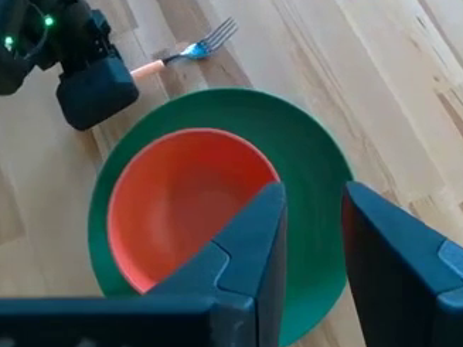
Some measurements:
Measure the sideways offset of the fork at pixel [184, 53] from the jaws. Measure in cm. Round it.
Answer:
left 11 cm
How far forward must the end effector still travel before its fingertips draw level with the fork at pixel [184, 53] (cm)? Round it.
Answer:
~42 cm
